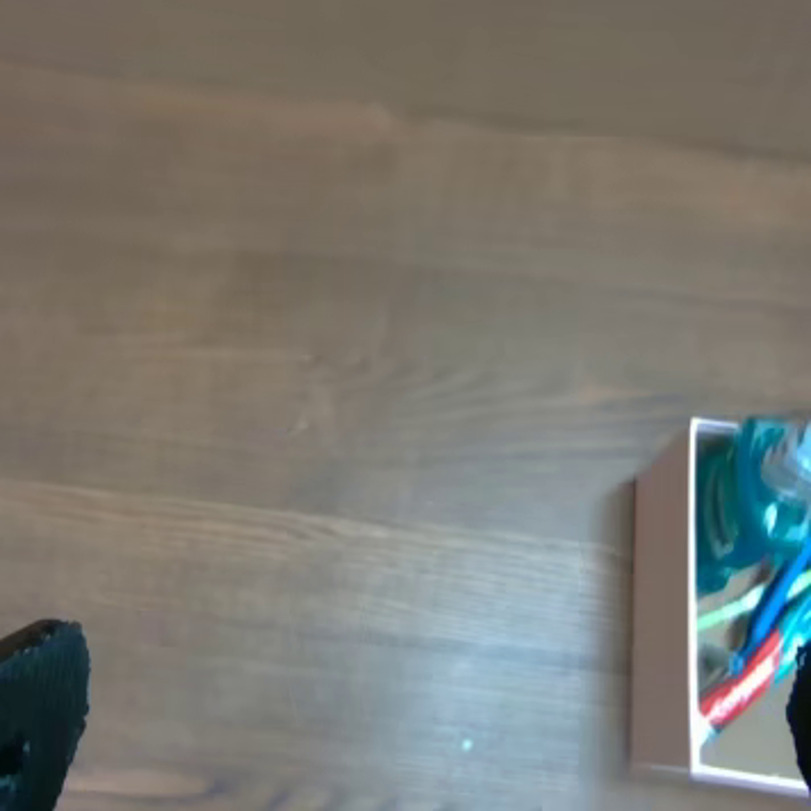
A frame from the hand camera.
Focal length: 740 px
Please say if the bottle @ (764, 477) is on the left or right of the tool. Reply in plain English.

From what I can see, right.

What's the forward offset of the bottle @ (764, 477) from the fingertips along the tool axis? Reply in plain English.

The bottle @ (764, 477): 25 cm.

